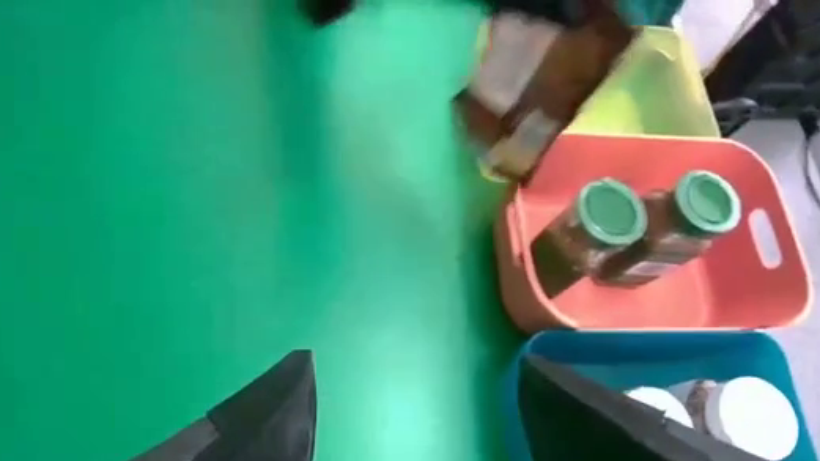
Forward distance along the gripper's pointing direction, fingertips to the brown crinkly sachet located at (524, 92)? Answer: 17.5 centimetres.
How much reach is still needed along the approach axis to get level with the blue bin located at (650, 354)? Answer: 22.9 centimetres.
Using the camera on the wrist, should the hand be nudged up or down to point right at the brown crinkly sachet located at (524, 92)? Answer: Up.
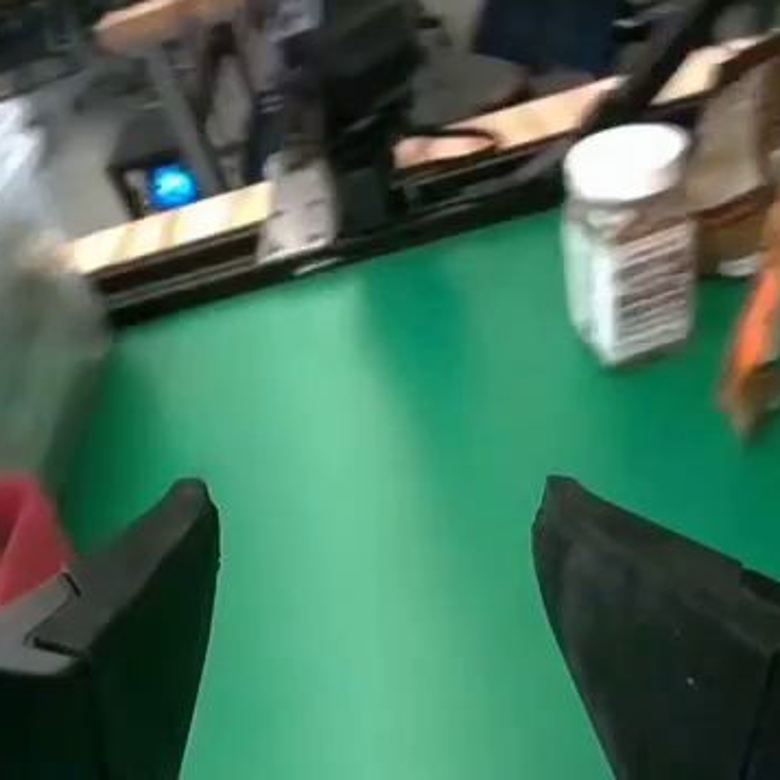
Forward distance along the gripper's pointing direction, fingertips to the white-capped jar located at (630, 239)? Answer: 22.0 centimetres.
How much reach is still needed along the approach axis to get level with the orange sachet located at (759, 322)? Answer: 17.4 centimetres.
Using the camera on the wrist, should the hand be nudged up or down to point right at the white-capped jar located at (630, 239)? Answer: Up.
